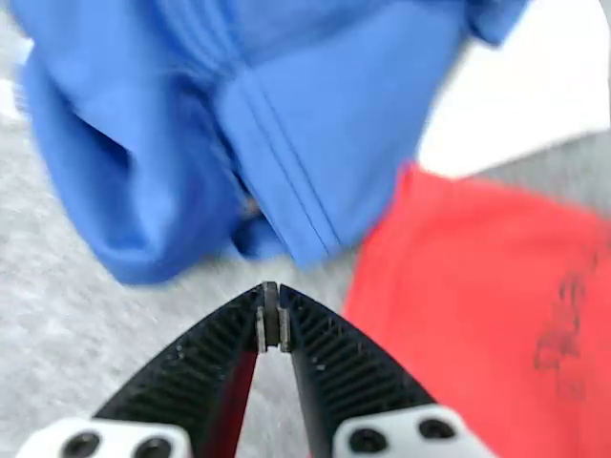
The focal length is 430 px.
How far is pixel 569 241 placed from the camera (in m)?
0.181

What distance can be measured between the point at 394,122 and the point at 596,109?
9.2 centimetres

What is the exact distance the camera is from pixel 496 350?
18.3 cm

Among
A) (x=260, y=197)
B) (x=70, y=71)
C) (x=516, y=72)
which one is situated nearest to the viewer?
(x=70, y=71)

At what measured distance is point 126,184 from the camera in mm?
139

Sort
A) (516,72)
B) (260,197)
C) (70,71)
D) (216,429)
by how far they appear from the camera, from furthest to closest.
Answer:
1. (516,72)
2. (260,197)
3. (70,71)
4. (216,429)

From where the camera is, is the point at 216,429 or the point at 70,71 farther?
the point at 70,71

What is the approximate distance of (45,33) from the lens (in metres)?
0.122

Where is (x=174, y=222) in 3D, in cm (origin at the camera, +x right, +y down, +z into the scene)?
(-3.5, 0.0, 12.7)

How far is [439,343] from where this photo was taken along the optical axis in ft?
0.599

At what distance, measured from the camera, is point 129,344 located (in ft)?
0.596

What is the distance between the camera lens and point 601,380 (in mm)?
184

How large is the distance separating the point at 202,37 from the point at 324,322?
0.287 feet

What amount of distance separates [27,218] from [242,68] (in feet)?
0.372

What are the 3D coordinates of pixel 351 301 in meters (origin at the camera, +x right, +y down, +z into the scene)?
(0.024, 0.032, 0.181)

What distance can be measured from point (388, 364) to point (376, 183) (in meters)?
0.084

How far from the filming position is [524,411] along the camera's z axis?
0.185m

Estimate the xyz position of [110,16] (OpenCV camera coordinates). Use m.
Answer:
(-0.049, -0.056, 0.117)

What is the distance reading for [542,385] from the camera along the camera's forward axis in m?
0.184

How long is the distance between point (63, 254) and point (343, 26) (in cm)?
14.0

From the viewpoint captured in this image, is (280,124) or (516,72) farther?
(516,72)

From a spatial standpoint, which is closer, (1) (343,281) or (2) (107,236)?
(2) (107,236)

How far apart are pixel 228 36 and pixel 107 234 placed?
0.227 ft
